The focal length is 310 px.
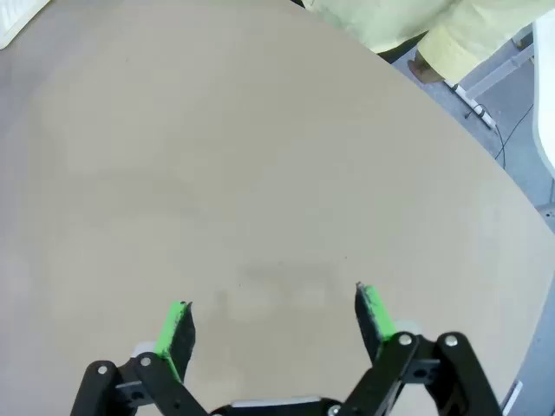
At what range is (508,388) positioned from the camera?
297 millimetres

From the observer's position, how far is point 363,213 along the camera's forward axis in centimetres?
28.7

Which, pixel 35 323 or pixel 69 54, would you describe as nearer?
pixel 35 323

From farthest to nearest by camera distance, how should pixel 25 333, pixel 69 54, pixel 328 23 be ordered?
pixel 328 23 > pixel 69 54 > pixel 25 333

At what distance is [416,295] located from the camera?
28.6cm

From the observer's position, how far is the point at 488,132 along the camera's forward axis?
125.9cm

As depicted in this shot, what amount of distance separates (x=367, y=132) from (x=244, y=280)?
0.189m

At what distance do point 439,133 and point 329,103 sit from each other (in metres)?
0.138

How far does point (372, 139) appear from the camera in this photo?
300mm

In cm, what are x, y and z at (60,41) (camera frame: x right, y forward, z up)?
(-25.4, 25.7, 20.3)

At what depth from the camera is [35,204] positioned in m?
0.234

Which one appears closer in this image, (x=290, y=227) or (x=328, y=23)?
(x=290, y=227)

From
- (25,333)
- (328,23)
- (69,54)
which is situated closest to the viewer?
(25,333)

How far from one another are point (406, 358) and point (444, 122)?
0.327 metres

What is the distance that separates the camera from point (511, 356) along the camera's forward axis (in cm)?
30.2

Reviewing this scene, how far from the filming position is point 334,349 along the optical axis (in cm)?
26.5

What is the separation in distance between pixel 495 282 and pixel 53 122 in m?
0.531

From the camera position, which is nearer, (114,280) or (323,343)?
(114,280)

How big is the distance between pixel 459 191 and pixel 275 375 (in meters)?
0.279

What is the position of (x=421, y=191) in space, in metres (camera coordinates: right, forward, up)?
(0.152, 0.303, 0.025)

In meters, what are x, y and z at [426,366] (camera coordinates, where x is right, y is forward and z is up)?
(0.050, 0.086, -0.050)

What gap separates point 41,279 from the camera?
0.743 feet

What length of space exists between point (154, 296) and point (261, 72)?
236 millimetres
